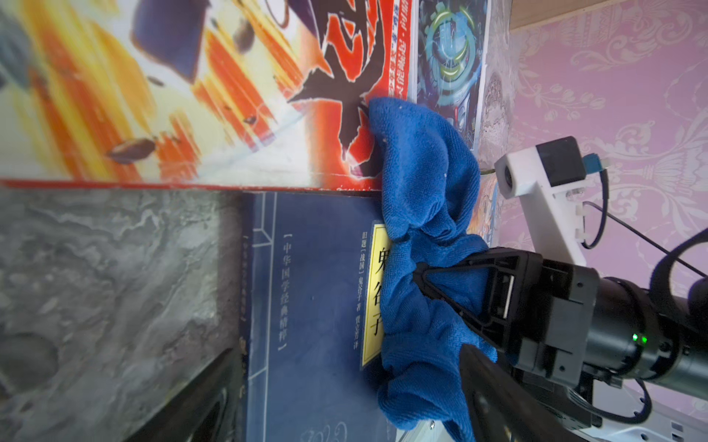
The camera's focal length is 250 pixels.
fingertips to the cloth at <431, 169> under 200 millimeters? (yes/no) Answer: Yes.
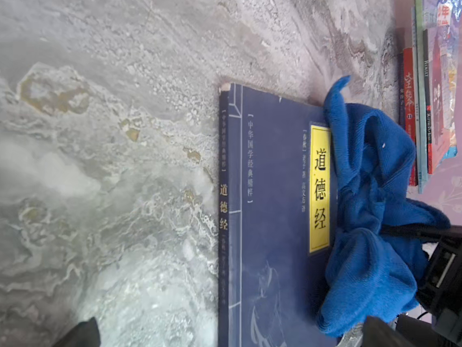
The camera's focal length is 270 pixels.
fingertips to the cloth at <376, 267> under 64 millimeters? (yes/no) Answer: No.
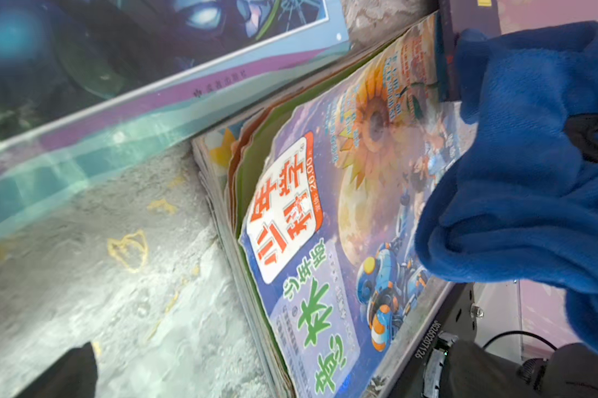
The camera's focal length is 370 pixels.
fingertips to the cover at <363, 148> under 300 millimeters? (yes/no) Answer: Yes.
